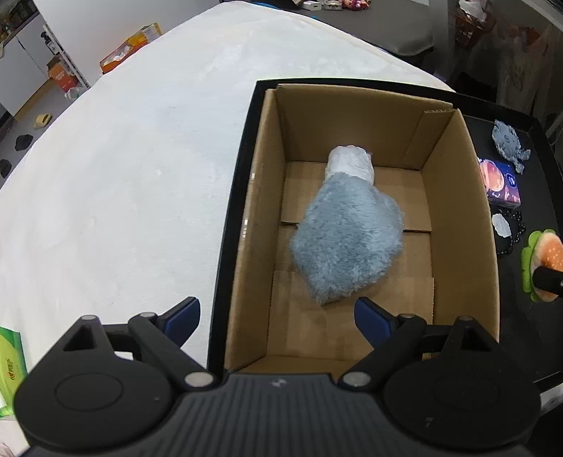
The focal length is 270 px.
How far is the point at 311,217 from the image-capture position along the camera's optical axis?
0.16 m

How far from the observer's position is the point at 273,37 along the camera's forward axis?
14.27 inches

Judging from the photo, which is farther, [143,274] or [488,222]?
[143,274]

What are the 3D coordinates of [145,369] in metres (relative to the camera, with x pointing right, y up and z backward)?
(-0.035, -0.037, -0.057)

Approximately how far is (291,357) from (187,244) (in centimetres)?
13.5

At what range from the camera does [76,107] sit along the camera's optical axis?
38.6 centimetres

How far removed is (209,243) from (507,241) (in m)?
0.28

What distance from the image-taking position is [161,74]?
1.196 feet

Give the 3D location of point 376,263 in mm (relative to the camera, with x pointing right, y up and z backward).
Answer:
(54, -19, -144)

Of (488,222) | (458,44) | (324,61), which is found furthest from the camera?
(458,44)

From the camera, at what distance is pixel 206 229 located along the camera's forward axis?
0.24m

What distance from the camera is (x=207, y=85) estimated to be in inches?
12.97

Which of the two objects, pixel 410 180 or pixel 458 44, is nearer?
pixel 410 180

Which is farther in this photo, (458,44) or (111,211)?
(458,44)

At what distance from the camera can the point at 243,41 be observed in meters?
0.37

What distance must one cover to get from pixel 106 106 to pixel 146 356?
1.524ft

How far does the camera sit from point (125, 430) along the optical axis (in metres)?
0.04

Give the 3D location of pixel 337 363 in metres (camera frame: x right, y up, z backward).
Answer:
(0.042, -0.099, -0.178)

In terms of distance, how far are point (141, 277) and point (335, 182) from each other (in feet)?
0.64

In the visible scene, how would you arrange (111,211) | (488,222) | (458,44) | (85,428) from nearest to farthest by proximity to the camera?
(85,428)
(488,222)
(111,211)
(458,44)

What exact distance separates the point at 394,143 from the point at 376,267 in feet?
0.39

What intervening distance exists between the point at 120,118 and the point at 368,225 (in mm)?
387

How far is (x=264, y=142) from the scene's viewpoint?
159 millimetres
